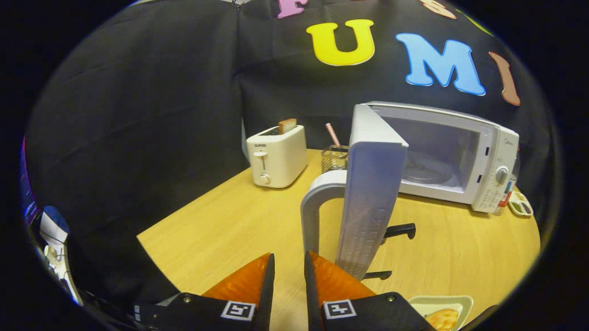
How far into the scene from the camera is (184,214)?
16.91 inches

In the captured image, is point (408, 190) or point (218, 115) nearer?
point (408, 190)

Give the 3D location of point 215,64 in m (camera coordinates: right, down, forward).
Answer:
(-0.398, -0.619, 0.760)

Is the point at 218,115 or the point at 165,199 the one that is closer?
the point at 165,199

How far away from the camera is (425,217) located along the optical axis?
311mm

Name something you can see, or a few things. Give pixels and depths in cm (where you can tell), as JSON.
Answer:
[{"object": "wooden table", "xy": [230, 225], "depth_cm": 38.2}, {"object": "curved handle", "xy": [317, 198]}, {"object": "pale plate", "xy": [441, 305]}, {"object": "wire basket", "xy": [334, 158]}, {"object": "microwave", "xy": [450, 158]}]

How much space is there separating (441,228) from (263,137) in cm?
49.8

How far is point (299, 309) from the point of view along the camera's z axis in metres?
0.179

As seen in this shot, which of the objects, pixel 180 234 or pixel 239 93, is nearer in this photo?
pixel 180 234

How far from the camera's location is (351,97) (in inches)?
27.80

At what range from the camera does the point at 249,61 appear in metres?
0.843

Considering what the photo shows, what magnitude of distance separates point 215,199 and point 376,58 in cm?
84.6

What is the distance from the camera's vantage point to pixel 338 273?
100 millimetres

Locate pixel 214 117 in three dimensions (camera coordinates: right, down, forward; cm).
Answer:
(-39.4, -28.1, 83.1)

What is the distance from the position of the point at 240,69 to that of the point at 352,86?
24.79 inches

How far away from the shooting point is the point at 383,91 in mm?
630

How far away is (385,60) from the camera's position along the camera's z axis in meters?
0.563

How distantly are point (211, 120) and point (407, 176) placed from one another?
0.854 meters
